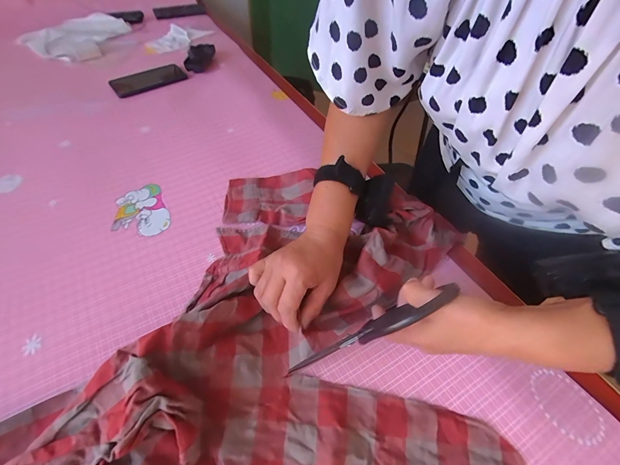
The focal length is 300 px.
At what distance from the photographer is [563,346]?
0.763ft

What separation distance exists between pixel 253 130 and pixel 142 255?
2.136ft

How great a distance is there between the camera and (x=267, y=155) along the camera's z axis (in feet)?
3.333

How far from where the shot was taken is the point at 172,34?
3.030 feet

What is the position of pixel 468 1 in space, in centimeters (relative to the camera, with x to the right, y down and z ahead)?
(11.5, -16.8, 21.6)

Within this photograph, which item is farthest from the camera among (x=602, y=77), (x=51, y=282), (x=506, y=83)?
(x=51, y=282)

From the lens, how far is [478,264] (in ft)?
1.670

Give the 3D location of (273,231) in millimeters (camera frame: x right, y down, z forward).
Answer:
(-54, -2, 446)

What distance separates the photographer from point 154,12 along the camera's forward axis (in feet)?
3.638

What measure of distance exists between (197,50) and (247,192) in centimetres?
56.4

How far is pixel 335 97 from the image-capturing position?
0.341 meters

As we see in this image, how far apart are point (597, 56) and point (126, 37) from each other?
3.824 feet

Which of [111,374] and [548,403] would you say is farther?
[548,403]

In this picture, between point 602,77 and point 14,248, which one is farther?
point 14,248

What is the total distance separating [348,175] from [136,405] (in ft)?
1.022

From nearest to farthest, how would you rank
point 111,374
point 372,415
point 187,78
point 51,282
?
point 111,374 → point 372,415 → point 51,282 → point 187,78

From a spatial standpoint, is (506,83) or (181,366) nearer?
(506,83)

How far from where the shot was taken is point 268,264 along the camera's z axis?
0.351 meters

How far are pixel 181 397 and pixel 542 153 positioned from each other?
1.239 feet

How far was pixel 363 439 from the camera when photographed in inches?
11.84

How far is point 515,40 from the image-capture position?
204 mm

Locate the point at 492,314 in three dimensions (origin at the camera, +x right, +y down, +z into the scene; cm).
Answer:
(15.3, 6.9, 24.9)

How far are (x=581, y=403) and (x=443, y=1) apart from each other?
423 millimetres
